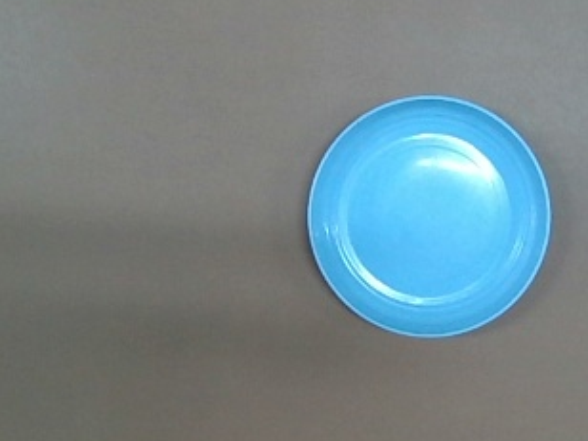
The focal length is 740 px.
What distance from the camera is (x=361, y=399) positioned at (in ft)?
2.098

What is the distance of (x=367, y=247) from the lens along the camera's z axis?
62.1cm

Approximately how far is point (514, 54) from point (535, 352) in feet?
0.827

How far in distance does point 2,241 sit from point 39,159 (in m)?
0.079

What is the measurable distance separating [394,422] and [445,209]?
192 mm

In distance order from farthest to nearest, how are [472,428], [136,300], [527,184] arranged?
[136,300], [472,428], [527,184]

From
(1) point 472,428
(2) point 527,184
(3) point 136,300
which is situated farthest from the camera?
(3) point 136,300

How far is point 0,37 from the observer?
0.665m

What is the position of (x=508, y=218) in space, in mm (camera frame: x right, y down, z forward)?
(178, -2, 597)

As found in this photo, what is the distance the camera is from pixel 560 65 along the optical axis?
1.910 feet

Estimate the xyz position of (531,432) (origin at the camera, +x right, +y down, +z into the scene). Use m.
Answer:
(0.205, 0.184, 0.615)

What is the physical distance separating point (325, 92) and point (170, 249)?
0.617ft

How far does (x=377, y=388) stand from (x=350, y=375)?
0.085 feet

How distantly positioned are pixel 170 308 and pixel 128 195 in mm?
103

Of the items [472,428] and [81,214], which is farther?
[81,214]

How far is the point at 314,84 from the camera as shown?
0.621 meters

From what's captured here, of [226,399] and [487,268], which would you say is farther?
[226,399]

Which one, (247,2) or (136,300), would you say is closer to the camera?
(247,2)

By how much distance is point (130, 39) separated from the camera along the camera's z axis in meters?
0.645

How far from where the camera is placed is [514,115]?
0.593 m

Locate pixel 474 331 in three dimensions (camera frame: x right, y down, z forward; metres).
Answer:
(0.154, 0.095, 0.616)

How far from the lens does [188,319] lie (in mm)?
660

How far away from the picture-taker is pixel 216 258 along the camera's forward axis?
0.650 m
